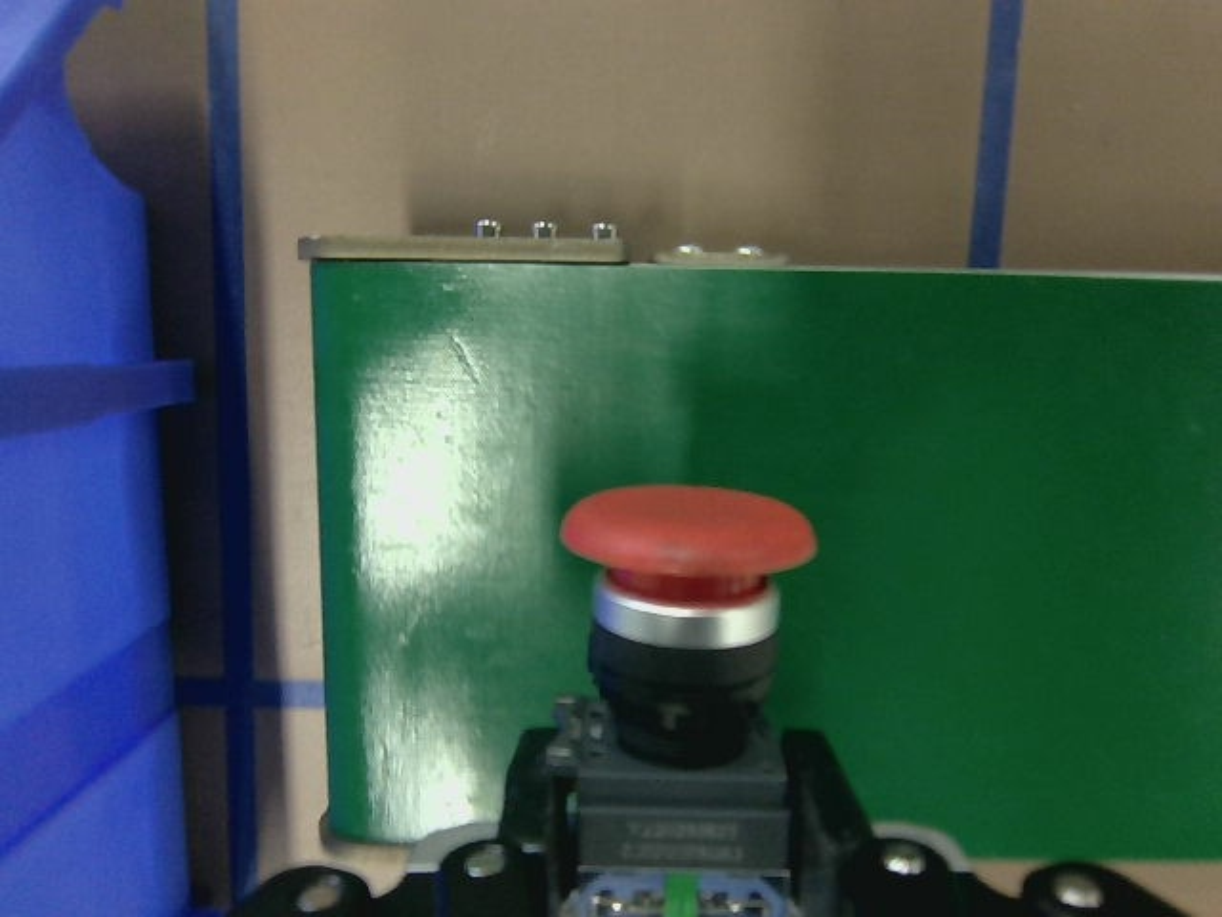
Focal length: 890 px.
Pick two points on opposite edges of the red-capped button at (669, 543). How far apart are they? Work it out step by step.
Actual size ≈ 4.0 cm
Edge pixels: (566, 543), (816, 543)
Apparent size = 816 - 566 = 250 px
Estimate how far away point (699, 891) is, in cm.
12.8
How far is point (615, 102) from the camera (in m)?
0.274
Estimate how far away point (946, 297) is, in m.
0.214
